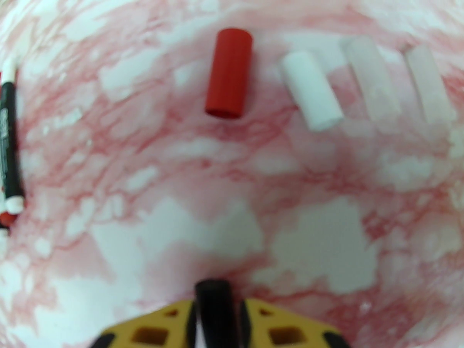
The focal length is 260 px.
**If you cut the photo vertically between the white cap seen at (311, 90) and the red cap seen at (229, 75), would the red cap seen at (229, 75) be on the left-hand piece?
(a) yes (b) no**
(a) yes

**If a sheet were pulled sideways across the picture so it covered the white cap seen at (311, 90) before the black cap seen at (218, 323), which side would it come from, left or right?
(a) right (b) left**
(a) right

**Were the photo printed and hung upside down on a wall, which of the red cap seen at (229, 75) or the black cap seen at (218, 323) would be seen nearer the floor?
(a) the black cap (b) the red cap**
(b) the red cap

